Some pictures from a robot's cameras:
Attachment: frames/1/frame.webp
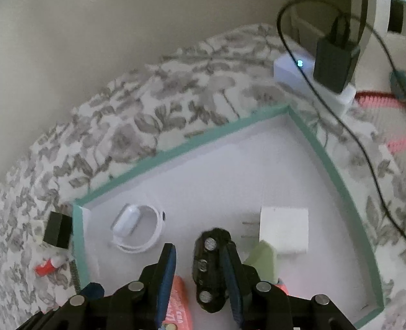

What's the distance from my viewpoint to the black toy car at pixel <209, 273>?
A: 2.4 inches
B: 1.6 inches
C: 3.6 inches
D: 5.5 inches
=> D
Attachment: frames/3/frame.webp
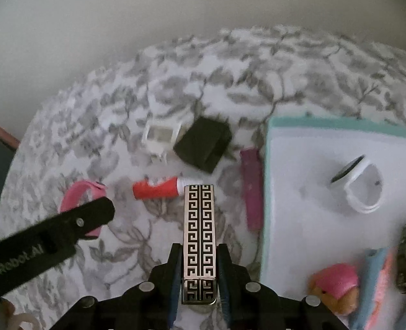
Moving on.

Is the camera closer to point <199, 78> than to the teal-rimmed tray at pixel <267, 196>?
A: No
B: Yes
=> A
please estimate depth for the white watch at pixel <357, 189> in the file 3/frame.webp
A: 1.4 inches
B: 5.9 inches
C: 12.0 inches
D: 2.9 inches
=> B
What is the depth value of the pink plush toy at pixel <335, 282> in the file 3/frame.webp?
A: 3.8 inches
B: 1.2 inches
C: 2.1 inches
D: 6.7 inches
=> A
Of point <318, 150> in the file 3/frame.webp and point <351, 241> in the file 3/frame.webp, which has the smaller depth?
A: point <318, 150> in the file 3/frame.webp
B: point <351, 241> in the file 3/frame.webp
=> B
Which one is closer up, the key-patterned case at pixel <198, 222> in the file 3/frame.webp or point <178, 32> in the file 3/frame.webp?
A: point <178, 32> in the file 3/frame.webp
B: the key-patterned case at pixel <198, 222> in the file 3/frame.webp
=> B
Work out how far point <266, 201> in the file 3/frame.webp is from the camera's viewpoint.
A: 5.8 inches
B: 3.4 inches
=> A
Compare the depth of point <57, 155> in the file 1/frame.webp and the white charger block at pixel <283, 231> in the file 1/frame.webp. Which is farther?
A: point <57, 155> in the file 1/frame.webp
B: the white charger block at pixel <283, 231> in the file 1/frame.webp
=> A
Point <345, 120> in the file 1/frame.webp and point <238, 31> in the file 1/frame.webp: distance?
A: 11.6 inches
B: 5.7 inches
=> A
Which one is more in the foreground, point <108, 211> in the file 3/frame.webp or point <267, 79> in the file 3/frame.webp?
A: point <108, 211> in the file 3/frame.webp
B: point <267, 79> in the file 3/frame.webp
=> A
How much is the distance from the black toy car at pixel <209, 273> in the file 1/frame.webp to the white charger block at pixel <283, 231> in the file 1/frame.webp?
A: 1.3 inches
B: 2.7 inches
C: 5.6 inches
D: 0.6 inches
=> B
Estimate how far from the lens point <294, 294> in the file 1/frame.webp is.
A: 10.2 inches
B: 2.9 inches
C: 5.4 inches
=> C
